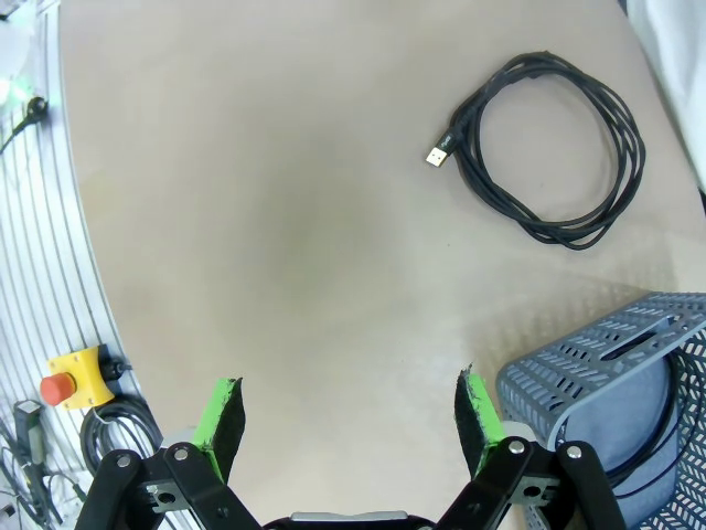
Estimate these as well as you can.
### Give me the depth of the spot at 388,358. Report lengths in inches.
~12.4 inches.

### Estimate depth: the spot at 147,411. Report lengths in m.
~0.449 meters.

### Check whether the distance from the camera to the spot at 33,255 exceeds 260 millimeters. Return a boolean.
True

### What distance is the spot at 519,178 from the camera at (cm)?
~30.6 centimeters.

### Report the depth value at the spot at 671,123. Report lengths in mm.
~301 millimeters.

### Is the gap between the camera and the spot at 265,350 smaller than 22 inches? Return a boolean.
True

